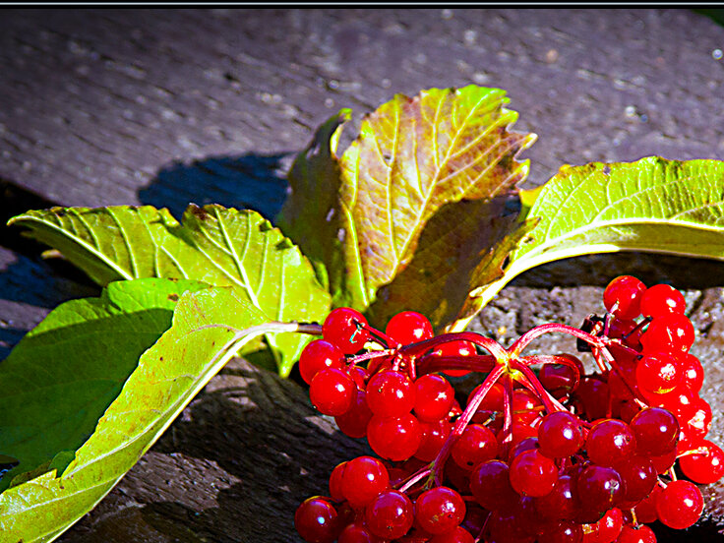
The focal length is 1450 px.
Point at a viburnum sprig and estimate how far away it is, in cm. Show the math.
Pixel: (510, 451)
Endpoints: (298, 509), (708, 416)
Size in the image = √((708 - 298)² + (509 - 416)²) = 420 px
True size ≈ 7.7 cm
Distance from the camera = focal length × true size / size in the image = 1450 × 7.7 / 420 = 26.6 cm
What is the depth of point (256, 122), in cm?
40.2
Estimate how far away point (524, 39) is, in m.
0.441
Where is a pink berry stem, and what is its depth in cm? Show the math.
Pixel: (463, 420)
Endpoints: (431, 479), (498, 364)
Size in the image = √((498 - 431)² + (479 - 364)²) = 133 px
True size ≈ 2.4 cm
Distance from the camera = focal length × true size / size in the image = 1450 × 2.4 / 133 = 26.2 cm
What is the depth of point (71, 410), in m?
0.282
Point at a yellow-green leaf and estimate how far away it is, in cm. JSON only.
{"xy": [86, 465], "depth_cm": 25.3}
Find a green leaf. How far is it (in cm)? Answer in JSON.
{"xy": [687, 217], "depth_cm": 30.5}
